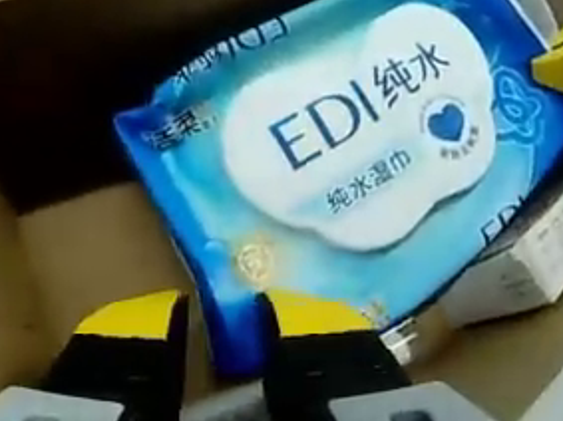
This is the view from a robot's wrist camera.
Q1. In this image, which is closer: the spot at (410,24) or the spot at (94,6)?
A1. spot at (94,6)

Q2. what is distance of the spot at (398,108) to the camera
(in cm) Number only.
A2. 14.2

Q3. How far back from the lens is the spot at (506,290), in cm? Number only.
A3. 14.2

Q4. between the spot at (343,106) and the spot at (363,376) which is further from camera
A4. spot at (343,106)

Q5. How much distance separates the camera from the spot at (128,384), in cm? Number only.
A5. 7.1

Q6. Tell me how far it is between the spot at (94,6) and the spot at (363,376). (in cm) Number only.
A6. 11.5

